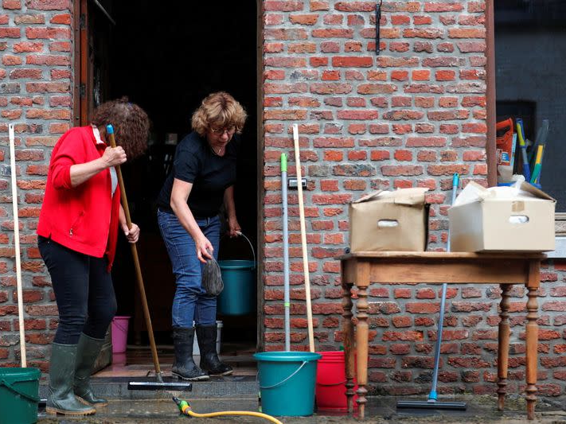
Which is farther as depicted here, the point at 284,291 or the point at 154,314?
the point at 154,314

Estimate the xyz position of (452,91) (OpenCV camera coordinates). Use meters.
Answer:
(1.10, -0.78, 5.72)

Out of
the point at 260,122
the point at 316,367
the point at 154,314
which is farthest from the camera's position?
the point at 154,314

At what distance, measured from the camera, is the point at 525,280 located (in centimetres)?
472

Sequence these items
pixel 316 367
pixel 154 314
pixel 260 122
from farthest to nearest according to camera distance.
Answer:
1. pixel 154 314
2. pixel 260 122
3. pixel 316 367

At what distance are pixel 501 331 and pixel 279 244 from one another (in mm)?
1483

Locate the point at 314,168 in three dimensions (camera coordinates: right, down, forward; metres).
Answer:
(0.20, -0.28, 5.66)

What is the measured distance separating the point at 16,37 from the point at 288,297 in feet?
7.87

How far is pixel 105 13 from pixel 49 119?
1408 millimetres

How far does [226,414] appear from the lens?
4673mm

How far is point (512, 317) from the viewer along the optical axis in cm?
572

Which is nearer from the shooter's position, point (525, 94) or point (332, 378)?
point (332, 378)

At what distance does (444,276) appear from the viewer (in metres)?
4.66

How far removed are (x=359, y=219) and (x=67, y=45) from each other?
2.30 meters

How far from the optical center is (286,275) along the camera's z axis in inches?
217

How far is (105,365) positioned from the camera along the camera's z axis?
609cm

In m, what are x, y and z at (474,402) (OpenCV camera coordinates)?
(1.17, 1.17, 5.37)

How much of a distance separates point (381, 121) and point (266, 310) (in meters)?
1.43

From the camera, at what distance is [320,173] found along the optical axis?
223 inches

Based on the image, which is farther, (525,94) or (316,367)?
(525,94)

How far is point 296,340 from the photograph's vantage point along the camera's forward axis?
220 inches

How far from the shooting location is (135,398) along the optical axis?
17.4 ft

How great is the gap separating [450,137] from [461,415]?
5.97 feet
